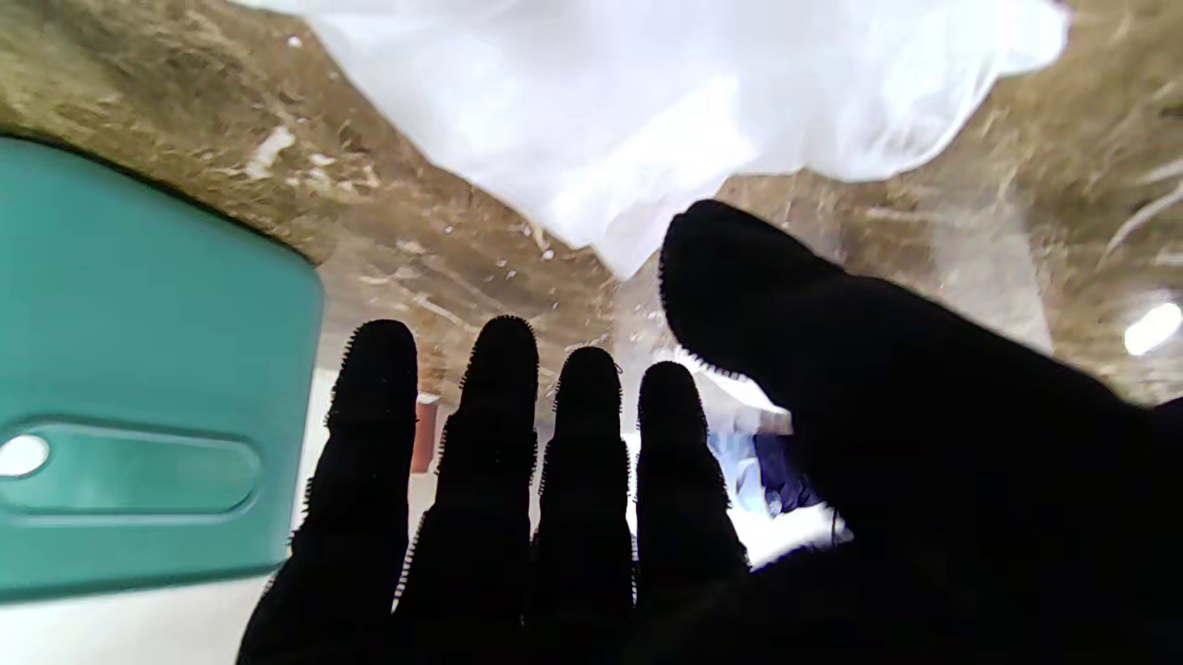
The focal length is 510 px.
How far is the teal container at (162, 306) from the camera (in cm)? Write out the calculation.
Physical size: about 14.6 cm
Edge pixels: (161, 189), (161, 584)
Size in the image = 584 - 189 = 395 px
Depth = focal length * physical size / size in the image = 510 * 14.6 / 395 = 18.9 cm
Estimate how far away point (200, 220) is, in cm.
20.8
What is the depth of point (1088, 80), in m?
0.133
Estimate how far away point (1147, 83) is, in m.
0.132
